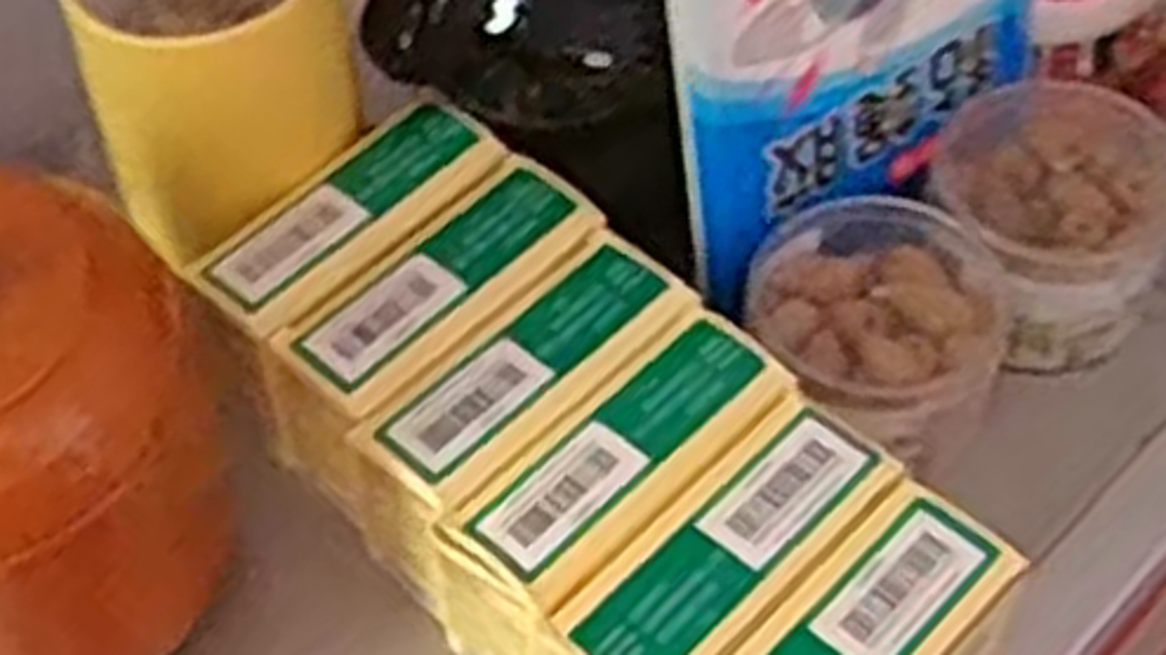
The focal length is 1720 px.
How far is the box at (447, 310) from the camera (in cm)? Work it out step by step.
Endpoints: (290, 422), (581, 196)
Actual size: about 11.3 cm
Size in pixels = sqrt((581 - 290)^2 + (422 - 196)^2) = 368 px
Depth = focal length * actual size / size in pixels = 1720 * 11.3 / 368 = 52.8 cm
